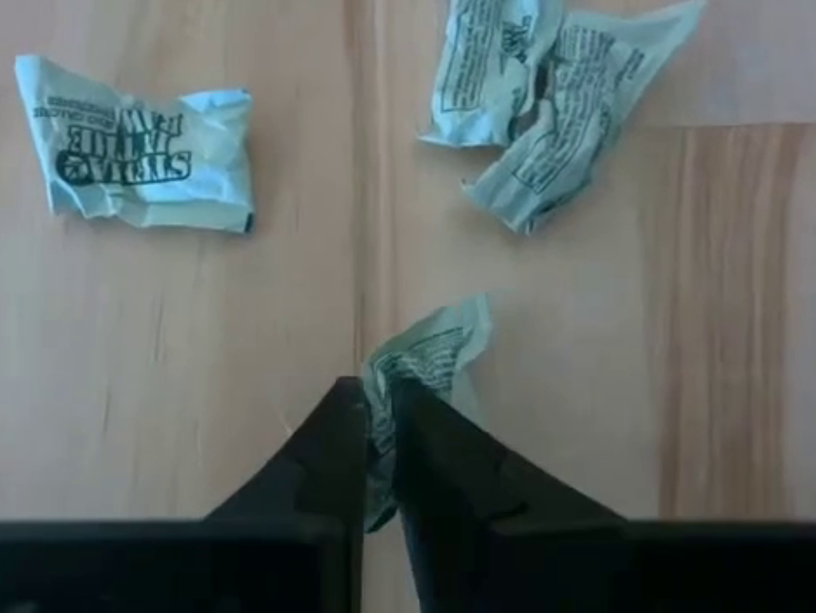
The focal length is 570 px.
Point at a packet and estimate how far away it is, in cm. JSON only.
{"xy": [141, 159], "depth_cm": 11.9}
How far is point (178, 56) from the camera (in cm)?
12.9
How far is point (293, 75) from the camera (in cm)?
12.5
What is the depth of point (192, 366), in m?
0.12
